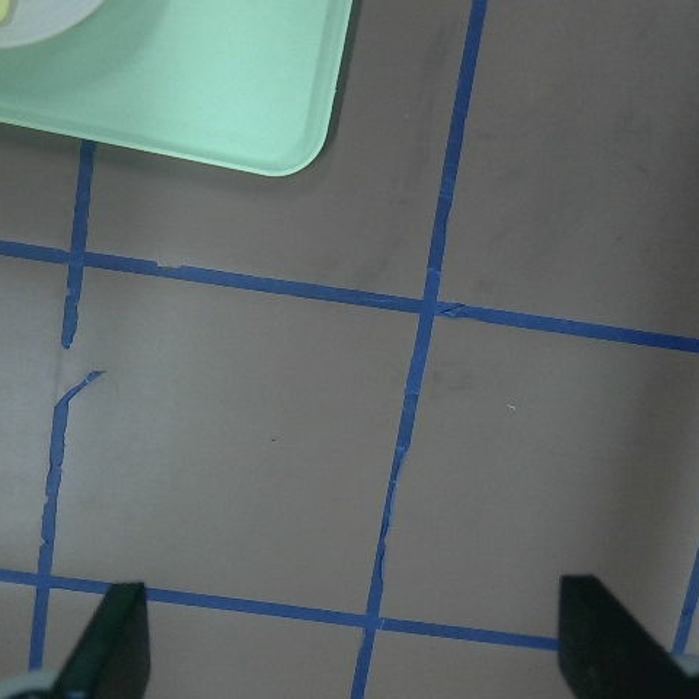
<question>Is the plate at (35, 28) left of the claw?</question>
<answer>Yes.</answer>
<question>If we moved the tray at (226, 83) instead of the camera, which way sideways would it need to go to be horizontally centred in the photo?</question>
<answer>Right.</answer>
